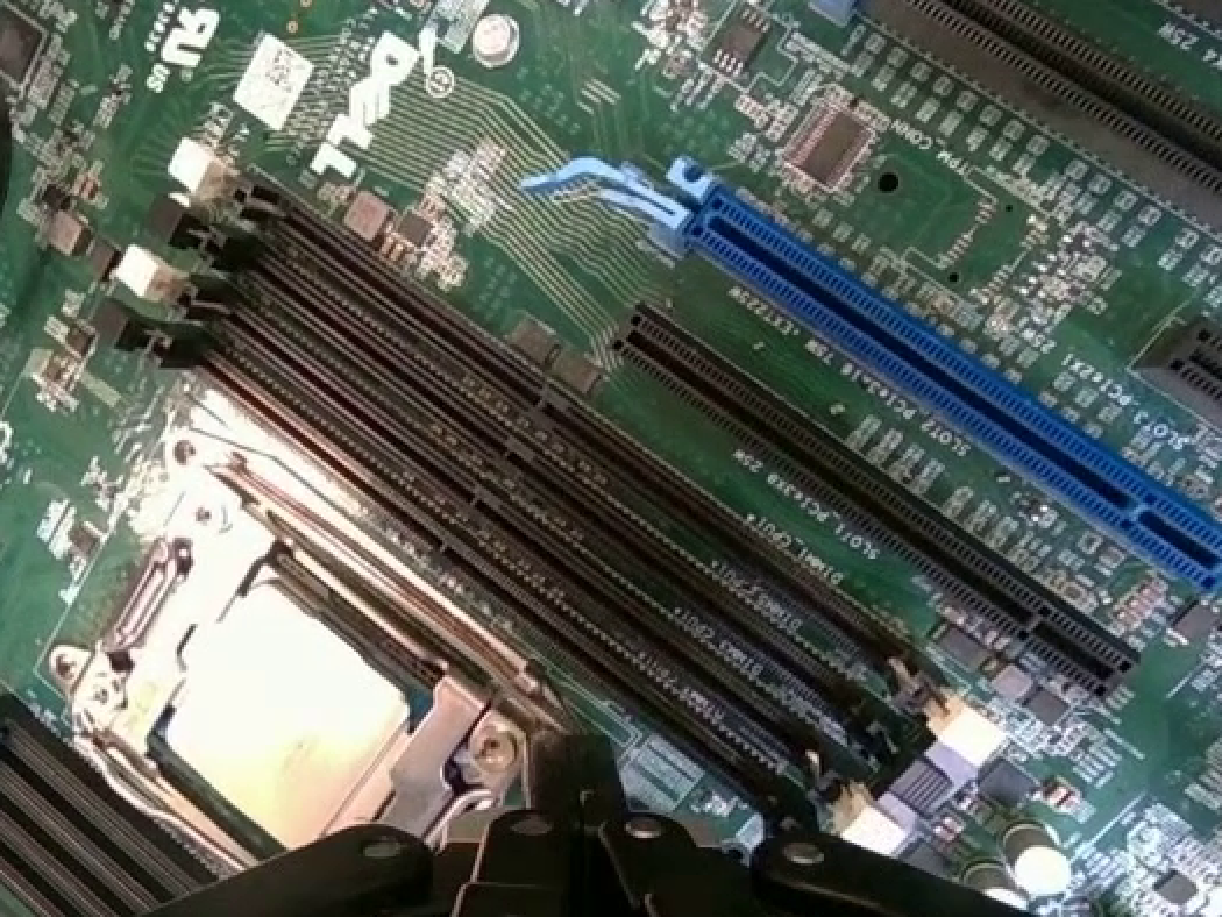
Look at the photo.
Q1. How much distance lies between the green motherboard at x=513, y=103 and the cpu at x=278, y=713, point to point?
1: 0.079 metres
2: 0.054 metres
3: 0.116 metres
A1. 3

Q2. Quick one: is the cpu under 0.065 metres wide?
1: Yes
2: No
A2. 1

